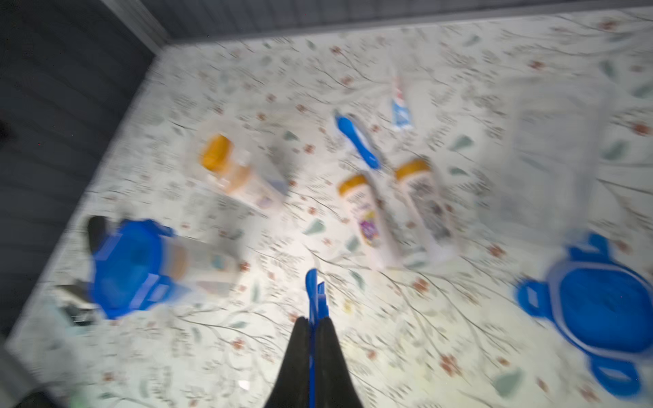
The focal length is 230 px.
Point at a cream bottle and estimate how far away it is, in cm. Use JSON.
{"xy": [354, 190], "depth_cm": 31.3}
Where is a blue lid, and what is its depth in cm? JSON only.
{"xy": [130, 285], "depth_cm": 21.9}
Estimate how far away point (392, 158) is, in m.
0.34
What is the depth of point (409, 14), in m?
0.41
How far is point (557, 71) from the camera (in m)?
0.31
